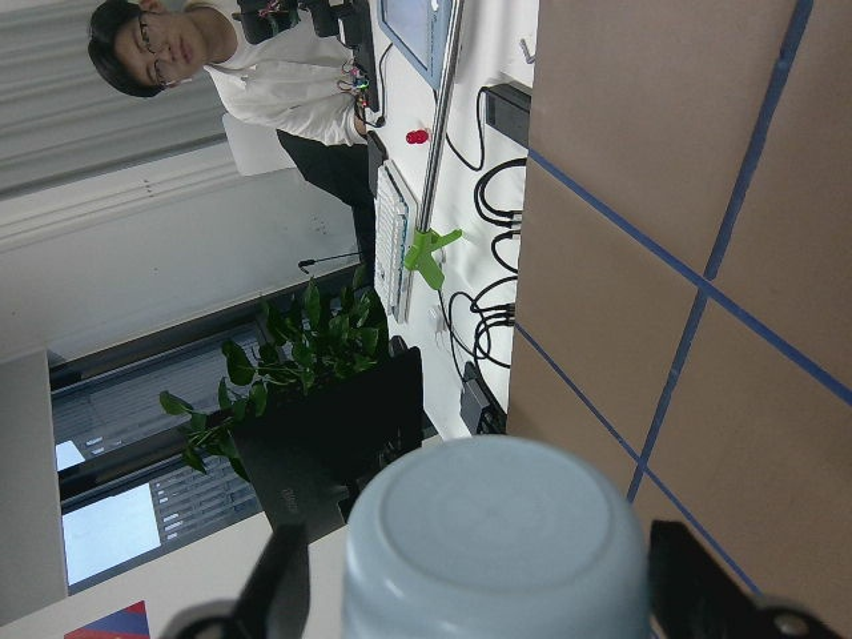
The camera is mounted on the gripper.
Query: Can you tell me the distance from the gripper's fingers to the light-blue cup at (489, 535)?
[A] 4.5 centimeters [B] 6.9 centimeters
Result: [A] 4.5 centimeters
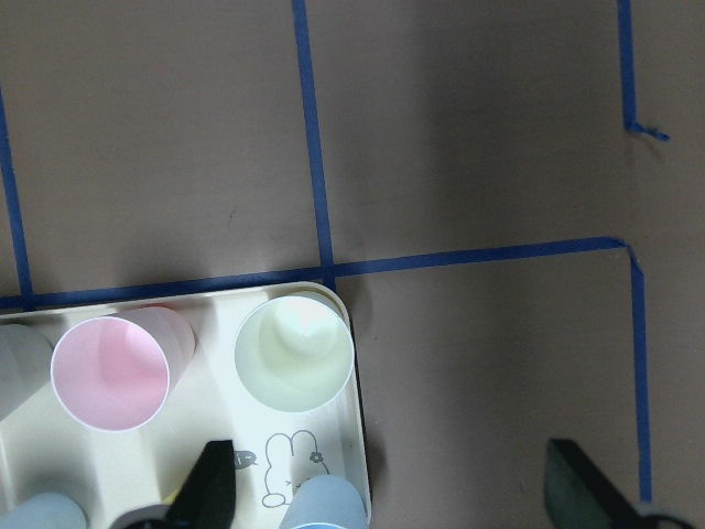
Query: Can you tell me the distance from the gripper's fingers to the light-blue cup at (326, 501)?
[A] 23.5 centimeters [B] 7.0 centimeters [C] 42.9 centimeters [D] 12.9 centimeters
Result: [A] 23.5 centimeters
